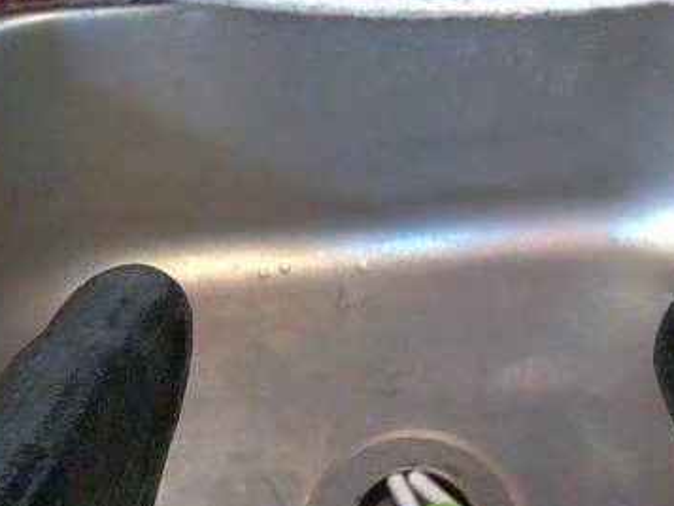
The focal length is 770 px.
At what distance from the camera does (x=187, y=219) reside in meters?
0.36

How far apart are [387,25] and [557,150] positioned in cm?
10.9

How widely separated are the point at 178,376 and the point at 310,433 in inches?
9.64

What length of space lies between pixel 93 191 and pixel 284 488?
151 mm

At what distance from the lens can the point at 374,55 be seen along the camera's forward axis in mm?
307

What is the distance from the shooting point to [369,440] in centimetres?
33.1

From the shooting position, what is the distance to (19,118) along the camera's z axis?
30.1 centimetres

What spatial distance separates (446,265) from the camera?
0.38m

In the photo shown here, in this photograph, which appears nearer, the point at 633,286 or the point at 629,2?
the point at 629,2

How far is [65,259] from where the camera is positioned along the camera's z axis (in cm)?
34.4

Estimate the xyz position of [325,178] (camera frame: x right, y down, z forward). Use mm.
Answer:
(-5, -35, 355)

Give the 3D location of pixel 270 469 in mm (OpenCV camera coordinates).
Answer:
(-28, 92, 324)

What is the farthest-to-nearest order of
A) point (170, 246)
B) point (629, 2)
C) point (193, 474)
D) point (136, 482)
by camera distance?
1. point (170, 246)
2. point (193, 474)
3. point (629, 2)
4. point (136, 482)

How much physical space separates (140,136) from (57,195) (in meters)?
0.04

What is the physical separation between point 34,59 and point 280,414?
17.8 cm

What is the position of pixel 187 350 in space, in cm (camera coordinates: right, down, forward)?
(-2.0, 1.3, 10.2)

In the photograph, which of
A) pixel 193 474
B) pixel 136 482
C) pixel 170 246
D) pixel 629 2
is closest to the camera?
pixel 136 482

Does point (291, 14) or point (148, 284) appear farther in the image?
point (291, 14)

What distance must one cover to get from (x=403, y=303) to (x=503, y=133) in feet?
0.31

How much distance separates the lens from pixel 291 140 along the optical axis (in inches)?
13.28

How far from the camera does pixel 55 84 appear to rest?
0.30 metres

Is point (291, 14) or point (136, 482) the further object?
point (291, 14)

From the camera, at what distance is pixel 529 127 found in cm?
34.1
